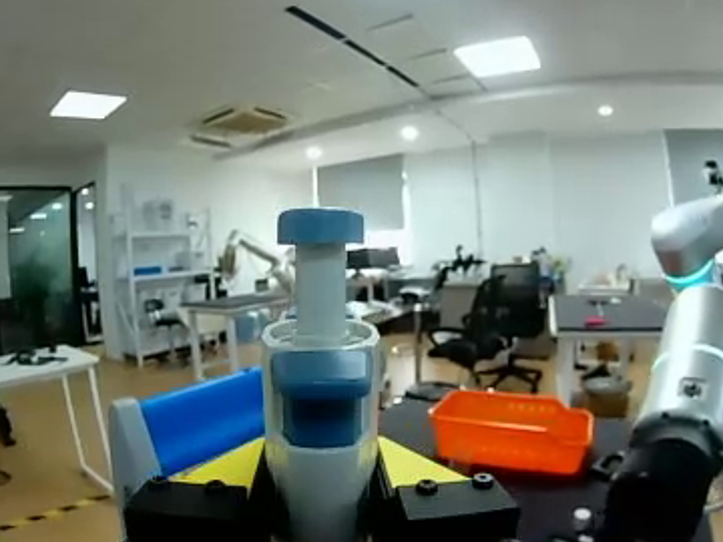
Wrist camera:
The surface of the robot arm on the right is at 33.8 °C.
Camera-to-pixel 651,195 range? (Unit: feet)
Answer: Around 14.1 ft.
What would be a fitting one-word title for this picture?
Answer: Workspace
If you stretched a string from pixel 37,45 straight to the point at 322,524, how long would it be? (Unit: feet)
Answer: Around 10.3 ft.
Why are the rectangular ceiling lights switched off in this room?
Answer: They aren't off; the rectangular ceiling lights are lit.
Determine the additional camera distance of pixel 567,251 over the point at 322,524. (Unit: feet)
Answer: Around 15.7 ft.
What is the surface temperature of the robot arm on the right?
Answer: 33.8 °C
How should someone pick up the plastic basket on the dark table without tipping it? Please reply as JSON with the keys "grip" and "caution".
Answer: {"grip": "Hold it by the rim on two opposite sides", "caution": "Lift it slowly and keep it level so anything inside stays put"}
